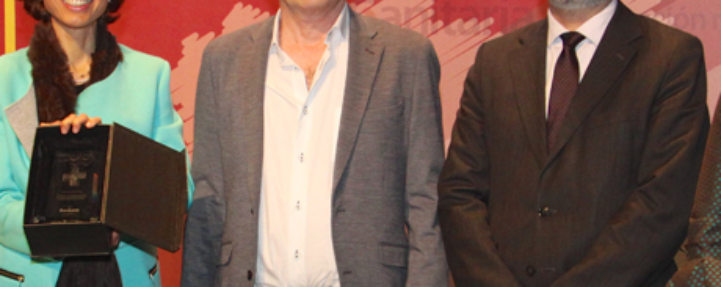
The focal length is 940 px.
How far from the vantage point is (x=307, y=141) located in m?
2.56

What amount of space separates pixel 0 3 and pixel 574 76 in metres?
2.84

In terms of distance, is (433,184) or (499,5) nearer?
(433,184)

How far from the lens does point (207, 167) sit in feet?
8.74

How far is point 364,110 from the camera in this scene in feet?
8.27

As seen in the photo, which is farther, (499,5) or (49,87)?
(499,5)

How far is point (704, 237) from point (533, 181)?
43 centimetres

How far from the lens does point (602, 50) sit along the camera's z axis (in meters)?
2.47

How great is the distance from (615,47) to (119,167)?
1300 mm

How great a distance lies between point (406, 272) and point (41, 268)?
98 cm

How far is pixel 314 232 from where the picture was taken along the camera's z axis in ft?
8.24

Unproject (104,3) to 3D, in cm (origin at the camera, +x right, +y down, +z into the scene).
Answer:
(-72, -39, 261)

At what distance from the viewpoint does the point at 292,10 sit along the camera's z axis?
8.63 ft

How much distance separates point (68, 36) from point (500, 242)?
1.32 meters

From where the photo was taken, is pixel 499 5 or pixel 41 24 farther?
pixel 499 5

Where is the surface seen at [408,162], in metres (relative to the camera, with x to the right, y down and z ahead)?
(0.13, 0.05, 2.57)

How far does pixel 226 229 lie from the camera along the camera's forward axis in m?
2.60

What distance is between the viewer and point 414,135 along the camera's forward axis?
2.55 meters

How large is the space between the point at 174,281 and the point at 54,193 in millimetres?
1905

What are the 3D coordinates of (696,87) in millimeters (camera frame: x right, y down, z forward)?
(860, -145, 2431)

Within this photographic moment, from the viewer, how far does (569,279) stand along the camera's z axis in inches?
91.4
